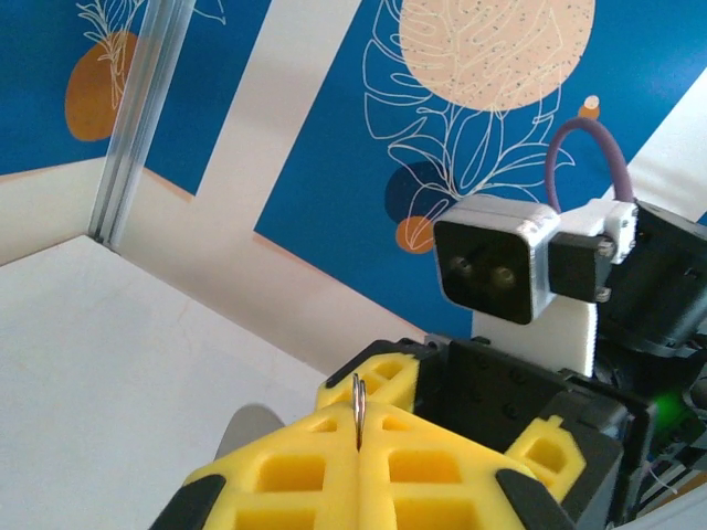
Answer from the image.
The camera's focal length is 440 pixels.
1. Work out how far the point at (325, 116) is from the point at (664, 277). Answer in cm.
52 cm
2. Work out how far the point at (508, 267) is from the point at (598, 316). Answer in cm.
9 cm
3. Work out how far the point at (375, 357) is from the point at (612, 374). Answer in cm.
13 cm
4. Seen from the camera, which is farther off, the point at (664, 277) or the point at (605, 506)?
the point at (664, 277)
5. What is the range offset of the point at (612, 374) behind the point at (375, 357)? Answer in cm.
3 cm
